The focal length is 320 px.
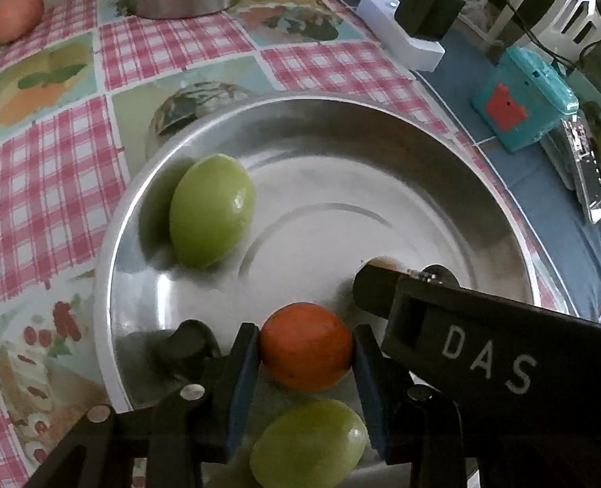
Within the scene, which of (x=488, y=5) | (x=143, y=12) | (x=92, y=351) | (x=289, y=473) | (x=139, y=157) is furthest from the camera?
(x=488, y=5)

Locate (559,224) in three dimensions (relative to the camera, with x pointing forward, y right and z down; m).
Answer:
(0.240, 0.257, -0.020)

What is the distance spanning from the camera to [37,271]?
5.19 inches

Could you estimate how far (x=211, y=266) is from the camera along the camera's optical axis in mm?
156

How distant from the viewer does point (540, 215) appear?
23.6cm

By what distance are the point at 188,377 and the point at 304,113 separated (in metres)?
0.152

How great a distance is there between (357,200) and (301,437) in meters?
0.135

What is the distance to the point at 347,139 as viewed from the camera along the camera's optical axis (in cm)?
19.1

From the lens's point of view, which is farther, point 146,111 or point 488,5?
point 488,5

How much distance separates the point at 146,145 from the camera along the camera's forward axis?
0.572 feet

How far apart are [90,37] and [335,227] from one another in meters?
0.286

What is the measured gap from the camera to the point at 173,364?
0.120 m

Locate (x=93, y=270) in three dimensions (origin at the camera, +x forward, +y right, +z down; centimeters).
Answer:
(14.1, -10.8, 1.4)

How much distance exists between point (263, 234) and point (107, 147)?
116mm

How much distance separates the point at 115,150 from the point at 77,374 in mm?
132

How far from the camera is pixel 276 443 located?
10.7 centimetres

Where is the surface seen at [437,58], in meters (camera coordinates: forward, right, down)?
(0.262, 0.137, -0.188)

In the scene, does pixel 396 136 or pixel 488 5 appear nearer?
pixel 396 136

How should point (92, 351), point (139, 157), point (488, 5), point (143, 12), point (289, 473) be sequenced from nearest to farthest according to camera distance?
point (289, 473), point (92, 351), point (139, 157), point (143, 12), point (488, 5)

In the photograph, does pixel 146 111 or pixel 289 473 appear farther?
pixel 146 111

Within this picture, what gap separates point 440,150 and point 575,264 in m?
0.199

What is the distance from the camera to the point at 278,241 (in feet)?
0.558

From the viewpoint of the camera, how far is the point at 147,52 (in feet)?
0.671
